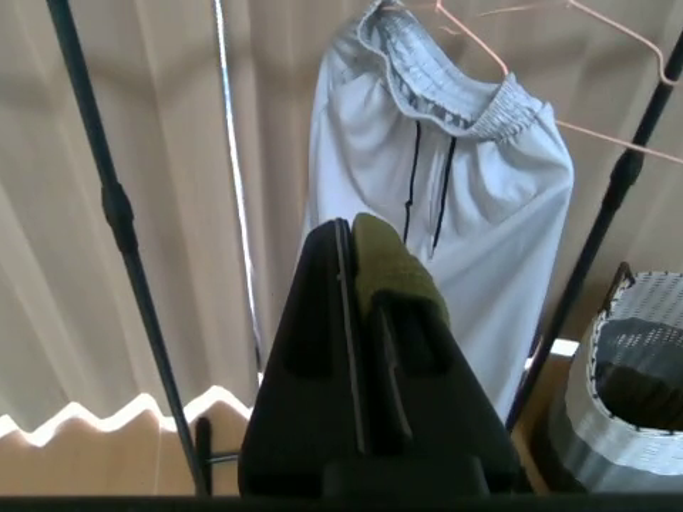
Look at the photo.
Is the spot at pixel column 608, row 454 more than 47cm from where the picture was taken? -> Yep.
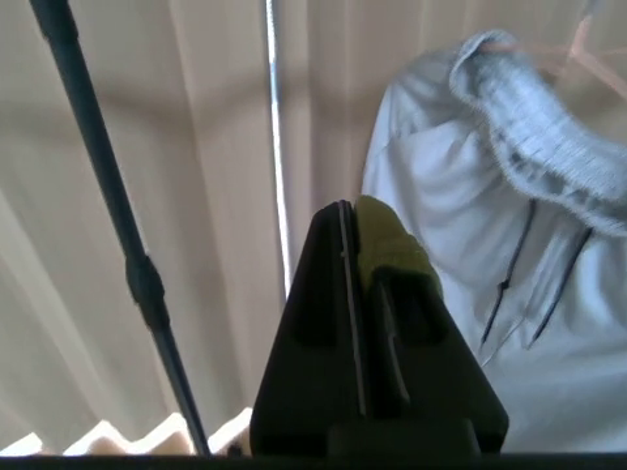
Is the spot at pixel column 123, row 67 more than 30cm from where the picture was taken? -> Yep.
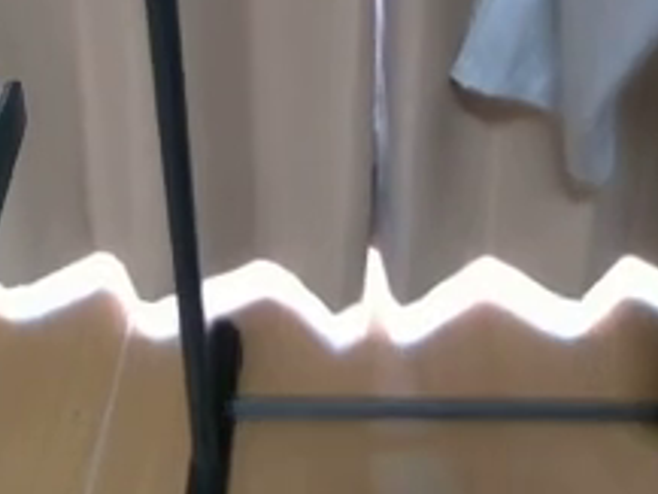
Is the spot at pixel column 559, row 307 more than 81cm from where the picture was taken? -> Yep.
